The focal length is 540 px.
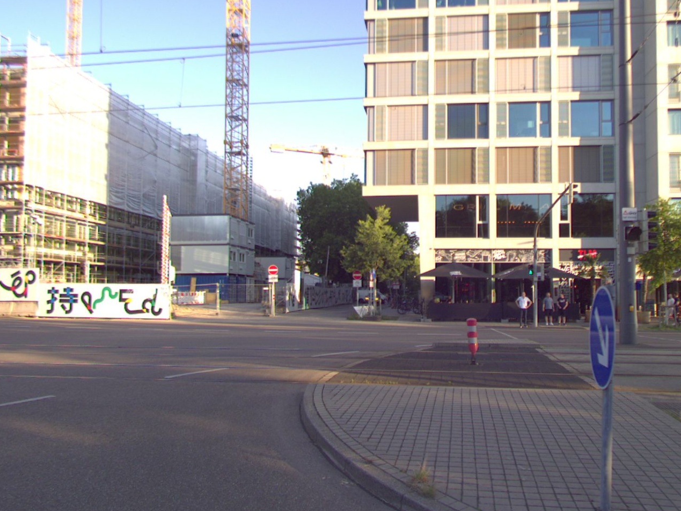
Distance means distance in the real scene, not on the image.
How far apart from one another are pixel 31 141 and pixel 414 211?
32132 millimetres

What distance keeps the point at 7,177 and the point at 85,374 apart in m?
45.9

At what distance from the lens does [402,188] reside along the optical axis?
37.3m

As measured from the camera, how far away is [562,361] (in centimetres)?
1038

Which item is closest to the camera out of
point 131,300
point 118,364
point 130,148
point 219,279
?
point 118,364

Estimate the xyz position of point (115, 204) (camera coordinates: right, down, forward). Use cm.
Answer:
(-2310, -515, 5780)

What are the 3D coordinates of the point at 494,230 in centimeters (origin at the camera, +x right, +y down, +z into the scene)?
(1062, -170, 3606)

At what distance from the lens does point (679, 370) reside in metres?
8.83

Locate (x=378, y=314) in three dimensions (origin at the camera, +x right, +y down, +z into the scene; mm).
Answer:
(2448, 3620, 33317)

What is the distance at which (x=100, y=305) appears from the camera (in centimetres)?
3370

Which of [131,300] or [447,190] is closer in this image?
[131,300]

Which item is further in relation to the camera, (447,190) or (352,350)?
(447,190)

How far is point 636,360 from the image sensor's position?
1018 cm

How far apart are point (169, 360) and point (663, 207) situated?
25288 millimetres

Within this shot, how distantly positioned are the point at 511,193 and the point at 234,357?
94.3 feet

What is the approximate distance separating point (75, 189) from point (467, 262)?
3717 cm

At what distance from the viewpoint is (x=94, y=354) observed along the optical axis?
12629 mm

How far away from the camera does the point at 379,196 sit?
123 feet

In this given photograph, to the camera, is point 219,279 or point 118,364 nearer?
point 118,364

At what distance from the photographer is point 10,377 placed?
9322 millimetres

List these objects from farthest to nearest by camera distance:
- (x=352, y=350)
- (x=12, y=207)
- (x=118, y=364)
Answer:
(x=12, y=207), (x=352, y=350), (x=118, y=364)

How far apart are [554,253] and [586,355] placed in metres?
25.5

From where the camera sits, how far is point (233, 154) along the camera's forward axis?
64019mm
